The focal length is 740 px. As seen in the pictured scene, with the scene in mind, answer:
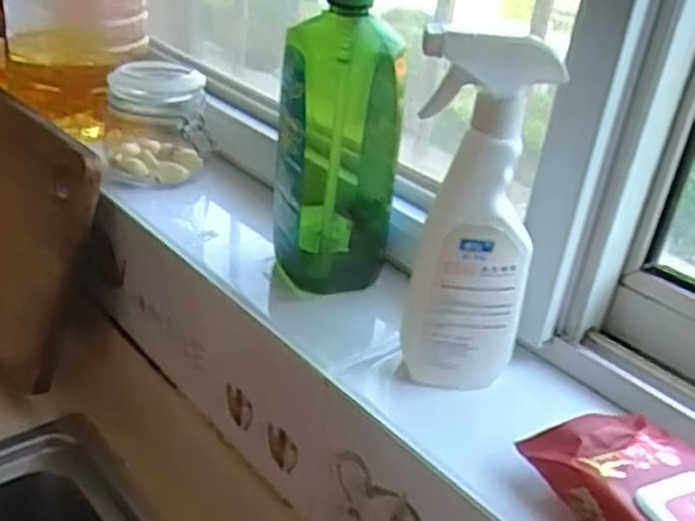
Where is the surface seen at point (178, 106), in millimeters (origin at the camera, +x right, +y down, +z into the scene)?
(-164, -150, 720)

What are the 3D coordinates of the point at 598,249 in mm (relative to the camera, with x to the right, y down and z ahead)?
(179, -8, 527)

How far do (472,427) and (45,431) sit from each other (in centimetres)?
44.7

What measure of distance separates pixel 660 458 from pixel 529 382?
110 mm

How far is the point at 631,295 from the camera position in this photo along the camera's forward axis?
1.855 feet

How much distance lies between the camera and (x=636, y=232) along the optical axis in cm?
54.5

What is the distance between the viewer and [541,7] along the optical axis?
2.368ft

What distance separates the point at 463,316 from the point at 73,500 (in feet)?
1.496

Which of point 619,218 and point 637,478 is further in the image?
point 619,218

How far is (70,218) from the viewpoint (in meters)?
0.717

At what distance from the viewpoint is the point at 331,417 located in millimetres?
777

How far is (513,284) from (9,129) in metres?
0.525

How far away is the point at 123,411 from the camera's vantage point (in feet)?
2.625

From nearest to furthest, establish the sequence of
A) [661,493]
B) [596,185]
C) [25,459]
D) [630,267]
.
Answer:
[661,493] → [596,185] → [630,267] → [25,459]

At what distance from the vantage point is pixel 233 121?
799mm

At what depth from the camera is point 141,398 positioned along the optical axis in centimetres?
77.6

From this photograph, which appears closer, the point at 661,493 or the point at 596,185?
the point at 661,493

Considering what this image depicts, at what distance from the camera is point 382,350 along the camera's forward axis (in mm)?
544

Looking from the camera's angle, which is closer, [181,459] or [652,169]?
[652,169]

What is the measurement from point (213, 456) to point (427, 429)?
25.8 centimetres

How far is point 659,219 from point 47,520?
62.0 cm

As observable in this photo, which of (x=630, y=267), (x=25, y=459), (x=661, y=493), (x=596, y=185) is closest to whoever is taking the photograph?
(x=661, y=493)

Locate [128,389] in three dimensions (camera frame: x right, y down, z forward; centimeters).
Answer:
(-23.3, 13.7, 78.7)
